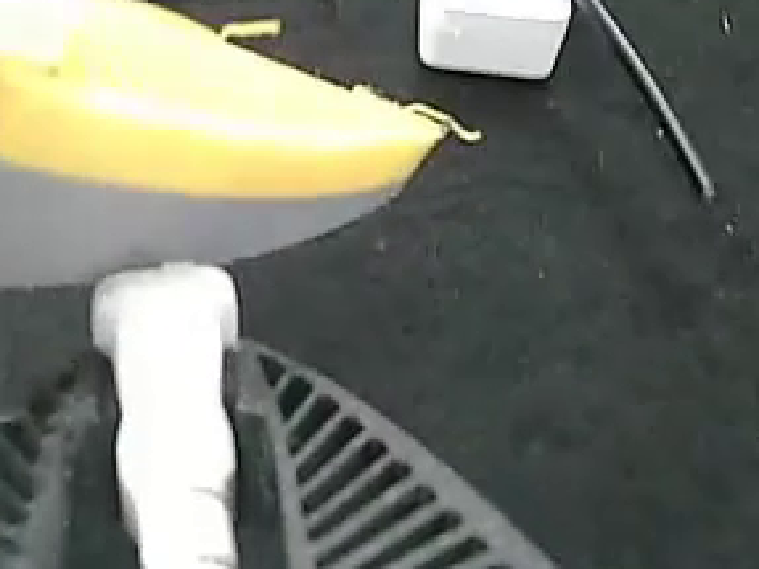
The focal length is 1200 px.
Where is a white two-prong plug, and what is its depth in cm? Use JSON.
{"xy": [170, 453], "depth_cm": 11.4}
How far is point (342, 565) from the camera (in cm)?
9.3
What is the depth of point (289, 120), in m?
0.124
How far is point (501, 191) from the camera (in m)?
0.245
